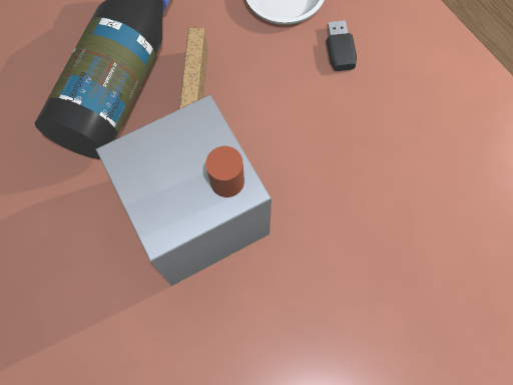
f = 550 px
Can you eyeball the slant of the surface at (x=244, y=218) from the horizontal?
89°
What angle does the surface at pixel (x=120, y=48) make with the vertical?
60°
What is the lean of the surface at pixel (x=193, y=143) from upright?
90°
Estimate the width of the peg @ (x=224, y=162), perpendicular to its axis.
1.7 centimetres
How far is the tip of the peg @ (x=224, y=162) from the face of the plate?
2.4 centimetres
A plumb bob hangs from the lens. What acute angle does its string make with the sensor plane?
70°
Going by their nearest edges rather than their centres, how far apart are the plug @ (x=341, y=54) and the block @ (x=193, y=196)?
9.2 centimetres
